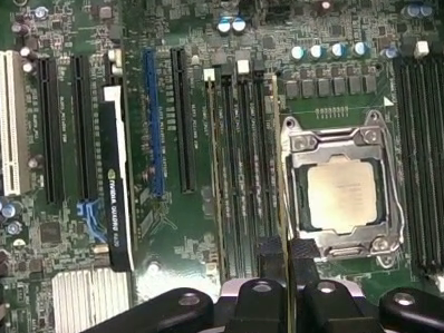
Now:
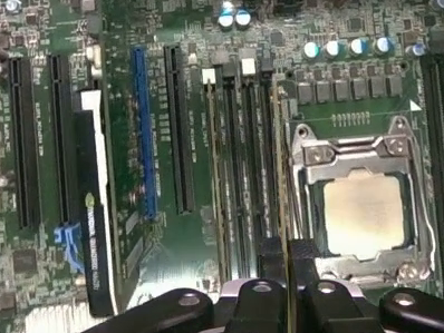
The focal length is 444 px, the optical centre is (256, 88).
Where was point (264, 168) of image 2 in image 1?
[257, 154]
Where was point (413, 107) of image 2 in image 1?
[386, 102]
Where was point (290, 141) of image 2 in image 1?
[279, 131]
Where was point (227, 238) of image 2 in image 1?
[223, 214]
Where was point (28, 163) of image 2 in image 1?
[54, 148]
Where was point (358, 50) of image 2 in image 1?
[338, 53]
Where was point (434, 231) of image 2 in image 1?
[403, 210]
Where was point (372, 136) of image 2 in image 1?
[349, 127]
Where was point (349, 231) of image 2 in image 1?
[329, 208]
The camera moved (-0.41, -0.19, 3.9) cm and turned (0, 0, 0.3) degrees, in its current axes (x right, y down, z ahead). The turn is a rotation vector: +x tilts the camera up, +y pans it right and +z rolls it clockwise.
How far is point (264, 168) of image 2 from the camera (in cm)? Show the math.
Match in image 1: (257, 154)
Lens distortion: small
Corrected for the turn = (257, 154) rotated by (0, 0, -0.3) degrees = (257, 154)
Disparity in y = 154 - 168 = -14 px
Pixels from centre = 154 - 88 = 66 px
Depth = (focal length * move down - pixels from centre * move ahead) / disparity = (444 * (-0.19) - 66 * 3.9) / (-14) = (-84.36 - 257.4) / (-14) = -341.76 / (-14) = 24.4 cm
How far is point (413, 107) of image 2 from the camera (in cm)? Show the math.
Match in image 1: (386, 102)
Lens distortion: small
Corrected for the turn = (386, 102) rotated by (0, 0, -0.3) degrees = (386, 101)
Disparity in x = 386 - 413 = -27 px
Pixels from centre = 386 - 256 = 130 px
Depth = (focal length * move right - pixels from centre * move ahead) / disparity = (444 * (-0.41) - 130 * 3.9) / (-27) = (-182.04 - 507) / (-27) = -689.04 / (-27) = 25.5 cm
